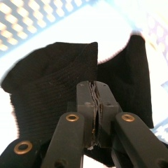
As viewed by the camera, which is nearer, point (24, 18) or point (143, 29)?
point (24, 18)

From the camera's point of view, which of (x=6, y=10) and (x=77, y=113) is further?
(x=6, y=10)

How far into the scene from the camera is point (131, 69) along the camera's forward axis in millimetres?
153

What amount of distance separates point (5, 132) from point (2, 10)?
14.1cm

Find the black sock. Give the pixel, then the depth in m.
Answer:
[51, 91], 0.175 m

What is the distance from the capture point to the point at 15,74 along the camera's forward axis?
0.196 meters

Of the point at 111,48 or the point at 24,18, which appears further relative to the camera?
the point at 111,48

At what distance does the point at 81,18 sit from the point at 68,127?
197 mm

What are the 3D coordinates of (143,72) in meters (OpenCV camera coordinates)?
(0.057, -0.011, 0.150)

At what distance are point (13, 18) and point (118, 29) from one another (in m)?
0.139

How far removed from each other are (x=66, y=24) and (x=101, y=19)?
5.2 centimetres

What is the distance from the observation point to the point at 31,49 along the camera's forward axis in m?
0.212

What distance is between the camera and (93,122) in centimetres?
8.3

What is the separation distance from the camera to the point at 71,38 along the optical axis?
21.8cm

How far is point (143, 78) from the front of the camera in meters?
0.149

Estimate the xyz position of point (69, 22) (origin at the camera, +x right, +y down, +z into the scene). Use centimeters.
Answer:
(-2.1, -9.2, 22.4)

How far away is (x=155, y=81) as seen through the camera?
0.626ft

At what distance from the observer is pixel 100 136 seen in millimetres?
81
